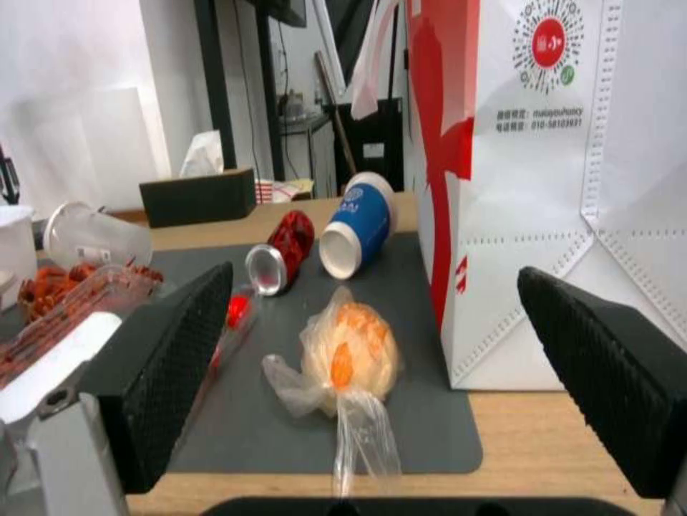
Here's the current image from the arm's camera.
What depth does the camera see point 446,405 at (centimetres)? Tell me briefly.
From the viewpoint of this photo, point 446,405 is 27.2 centimetres away.

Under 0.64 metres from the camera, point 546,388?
yep

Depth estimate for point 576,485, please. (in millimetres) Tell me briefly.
The estimated depth of point 576,485 from the camera is 211 millimetres.

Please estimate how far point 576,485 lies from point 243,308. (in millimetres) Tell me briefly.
As the crow flies, point 576,485 to point 243,308 is 311 millimetres.

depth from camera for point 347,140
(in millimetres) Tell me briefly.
Point 347,140 appears at a camera distance of 2791 millimetres.

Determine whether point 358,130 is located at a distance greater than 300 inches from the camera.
nope

